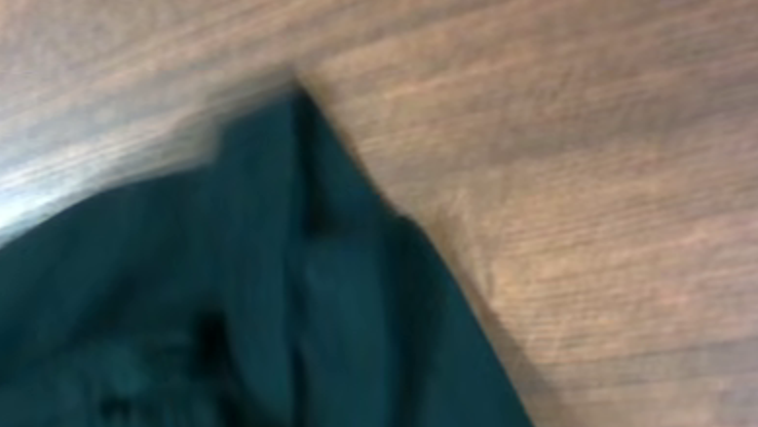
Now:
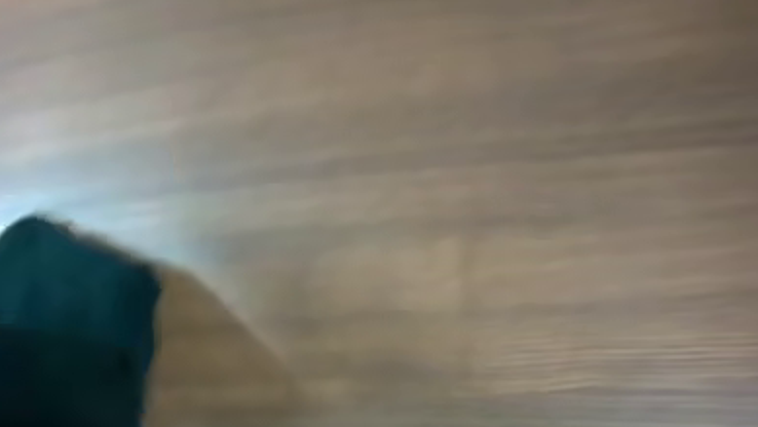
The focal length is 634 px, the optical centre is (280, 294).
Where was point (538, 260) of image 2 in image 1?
[661, 229]
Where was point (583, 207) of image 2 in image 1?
out of view
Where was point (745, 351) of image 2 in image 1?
out of view
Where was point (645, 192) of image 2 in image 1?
out of view
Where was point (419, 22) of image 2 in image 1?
out of view
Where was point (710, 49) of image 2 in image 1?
out of view
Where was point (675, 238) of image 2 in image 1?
out of view
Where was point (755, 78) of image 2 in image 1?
out of view
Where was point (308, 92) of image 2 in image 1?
out of view
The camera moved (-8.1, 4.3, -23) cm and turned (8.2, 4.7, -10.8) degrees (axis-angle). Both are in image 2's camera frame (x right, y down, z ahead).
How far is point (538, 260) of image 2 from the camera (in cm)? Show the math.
In image 1: (661, 229)
Lens distortion: small
Corrected for the turn = (661, 229) rotated by (-8.2, -4.7, 10.8) degrees = (592, 385)
Shift in y = 385 − 260 = 125 px
Pixels from centre = 385 − 294 = 91 px
Depth = (focal length × move down − pixels from centre × move ahead) ÷ shift = (634 × 4.3 − 91 × (-23)) ÷ 125 = (2726.2 − (-2093)) ÷ 125 = 4819.2 ÷ 125 = 38.6 cm
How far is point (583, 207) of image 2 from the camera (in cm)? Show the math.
In image 1: out of view, so can't triangulate
Depth ≈ 38.3 cm
